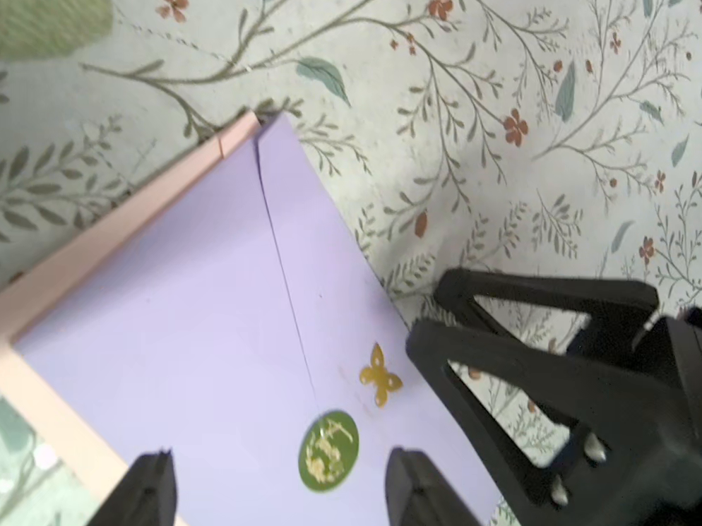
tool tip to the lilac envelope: 2.5 inches
